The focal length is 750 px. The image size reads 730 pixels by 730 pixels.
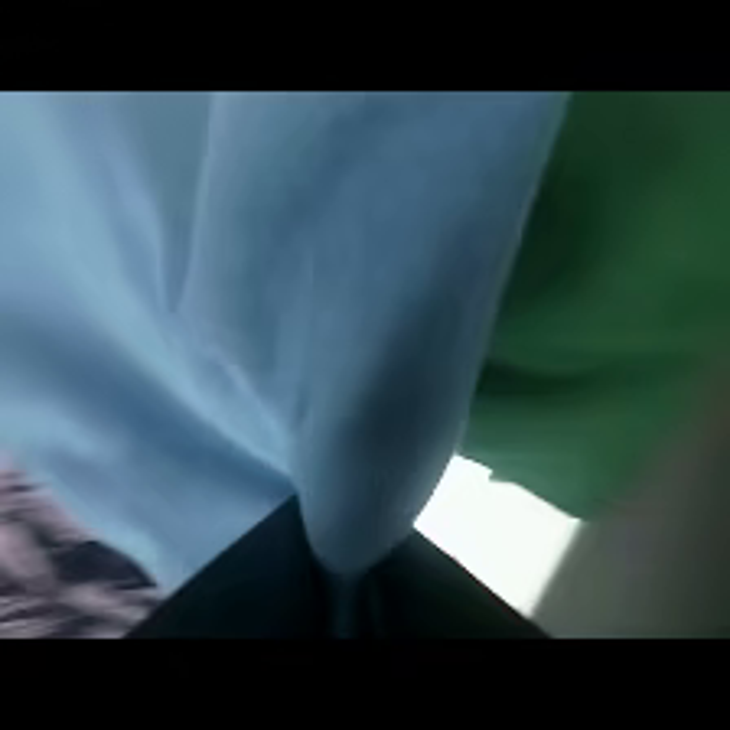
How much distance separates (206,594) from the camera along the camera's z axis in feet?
0.349

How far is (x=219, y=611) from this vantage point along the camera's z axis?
0.334 feet

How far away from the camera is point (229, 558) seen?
0.120 metres

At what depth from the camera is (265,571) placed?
0.116 m

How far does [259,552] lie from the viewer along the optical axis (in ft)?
0.406
